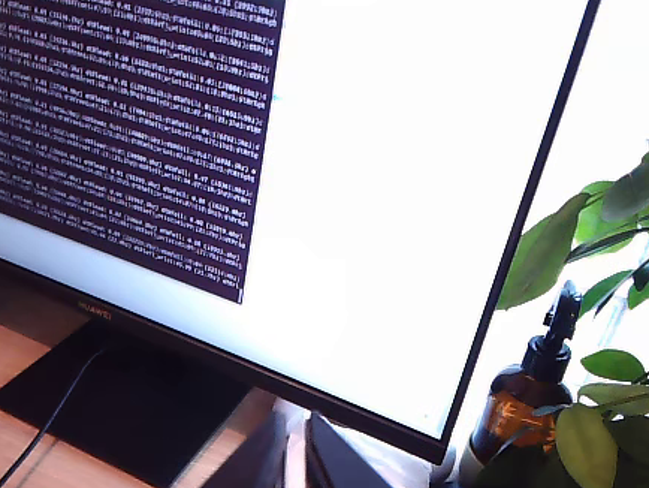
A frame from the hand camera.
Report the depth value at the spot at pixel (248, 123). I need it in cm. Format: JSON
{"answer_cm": 42.0}
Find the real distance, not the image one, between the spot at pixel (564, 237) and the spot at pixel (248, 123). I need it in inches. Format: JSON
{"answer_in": 7.6}
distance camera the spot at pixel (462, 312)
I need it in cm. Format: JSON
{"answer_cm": 40.5}
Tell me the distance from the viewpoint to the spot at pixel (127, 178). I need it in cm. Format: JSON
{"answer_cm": 46.7}
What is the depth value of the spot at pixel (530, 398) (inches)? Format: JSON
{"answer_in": 19.8}
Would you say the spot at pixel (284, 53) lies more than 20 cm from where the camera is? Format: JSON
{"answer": true}
